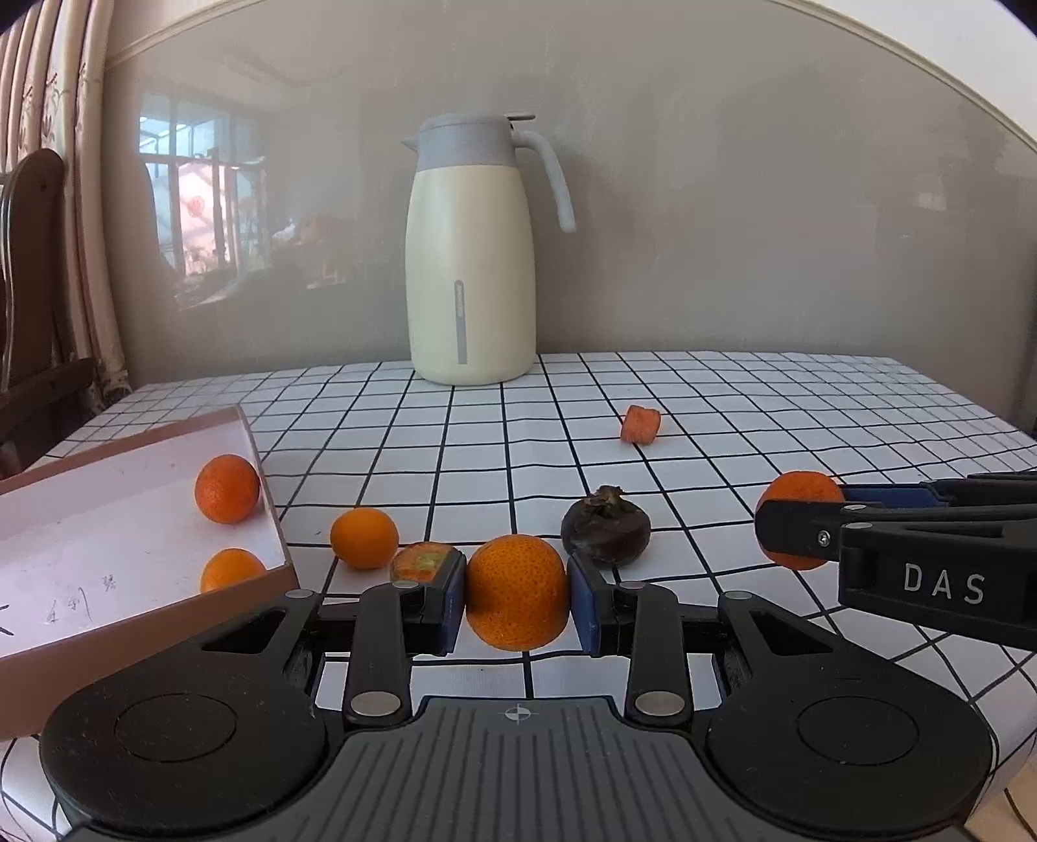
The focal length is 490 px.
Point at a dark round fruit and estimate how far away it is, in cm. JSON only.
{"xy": [606, 528], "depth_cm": 21.7}
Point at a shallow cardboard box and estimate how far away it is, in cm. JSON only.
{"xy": [130, 519], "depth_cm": 25.0}
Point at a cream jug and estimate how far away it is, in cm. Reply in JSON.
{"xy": [472, 260], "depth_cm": 41.6}
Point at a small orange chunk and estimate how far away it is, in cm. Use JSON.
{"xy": [640, 425], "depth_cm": 33.5}
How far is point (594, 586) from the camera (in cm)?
11.2
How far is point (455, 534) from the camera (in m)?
0.257
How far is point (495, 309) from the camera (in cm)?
43.9
